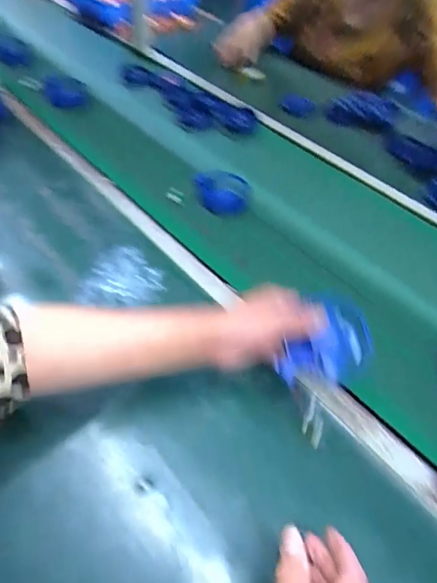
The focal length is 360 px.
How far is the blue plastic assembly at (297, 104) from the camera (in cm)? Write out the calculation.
Edge pixels: (280, 101), (314, 111)
Physical size ≈ 8.5 cm
Size in the image = √((314 - 280)² + (111 - 101)²) = 35 px
Distance = focal length · physical size / size in the image = 360 · 8.5 / 35 = 87.4 cm
